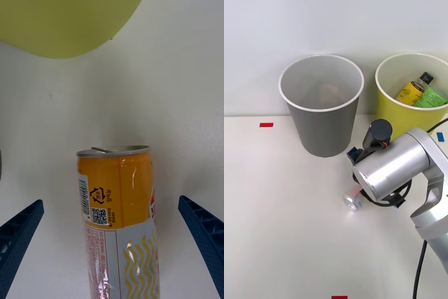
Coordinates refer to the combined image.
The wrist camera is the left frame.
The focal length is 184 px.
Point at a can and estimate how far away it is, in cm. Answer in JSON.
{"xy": [118, 210], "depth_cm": 10.7}
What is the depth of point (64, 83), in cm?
16.6
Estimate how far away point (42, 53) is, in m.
0.156
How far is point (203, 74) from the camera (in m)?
0.133
